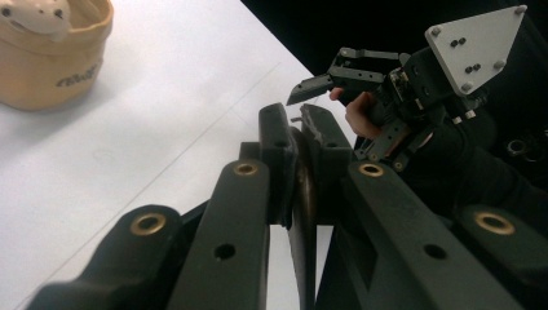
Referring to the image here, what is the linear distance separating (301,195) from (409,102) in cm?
20.2

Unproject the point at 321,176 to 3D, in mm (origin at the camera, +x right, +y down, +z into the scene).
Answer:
(14, 6, 86)

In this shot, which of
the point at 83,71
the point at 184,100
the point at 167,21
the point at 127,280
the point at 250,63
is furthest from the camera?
the point at 250,63

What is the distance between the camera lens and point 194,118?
30.9cm

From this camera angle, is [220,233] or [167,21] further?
[167,21]

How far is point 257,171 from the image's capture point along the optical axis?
3.22 inches

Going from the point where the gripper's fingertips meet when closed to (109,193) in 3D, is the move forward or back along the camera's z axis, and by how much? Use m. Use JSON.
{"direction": "forward", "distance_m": 0.110}

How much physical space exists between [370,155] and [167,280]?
0.213 metres

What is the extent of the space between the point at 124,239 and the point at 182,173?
0.215m

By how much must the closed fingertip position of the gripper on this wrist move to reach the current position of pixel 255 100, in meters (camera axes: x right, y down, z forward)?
(-0.031, -0.073, 0.286)

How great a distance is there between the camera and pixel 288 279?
0.924 ft

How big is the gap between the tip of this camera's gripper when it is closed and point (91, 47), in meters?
0.178

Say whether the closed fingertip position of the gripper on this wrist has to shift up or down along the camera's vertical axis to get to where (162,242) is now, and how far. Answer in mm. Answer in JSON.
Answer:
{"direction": "down", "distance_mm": 23}

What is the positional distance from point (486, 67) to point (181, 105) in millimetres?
278

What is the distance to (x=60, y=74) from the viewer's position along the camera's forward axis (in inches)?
7.65

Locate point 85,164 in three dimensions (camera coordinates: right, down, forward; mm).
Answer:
(-147, 7, 217)

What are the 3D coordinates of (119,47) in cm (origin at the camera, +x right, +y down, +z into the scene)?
(-16.2, -11.3, 29.2)

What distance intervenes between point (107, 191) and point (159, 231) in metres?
0.189

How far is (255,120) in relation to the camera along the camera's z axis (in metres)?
0.371

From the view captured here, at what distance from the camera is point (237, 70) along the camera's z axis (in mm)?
401

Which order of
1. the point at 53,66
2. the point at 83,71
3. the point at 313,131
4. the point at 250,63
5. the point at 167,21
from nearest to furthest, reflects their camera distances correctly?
the point at 313,131, the point at 53,66, the point at 83,71, the point at 167,21, the point at 250,63

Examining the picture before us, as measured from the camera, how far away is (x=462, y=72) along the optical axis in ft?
0.685

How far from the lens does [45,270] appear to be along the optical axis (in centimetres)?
17.3

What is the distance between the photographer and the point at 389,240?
57mm

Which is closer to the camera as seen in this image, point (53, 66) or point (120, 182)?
point (53, 66)

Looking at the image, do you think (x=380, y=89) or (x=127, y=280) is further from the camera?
(x=380, y=89)

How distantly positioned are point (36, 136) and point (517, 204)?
0.549 m
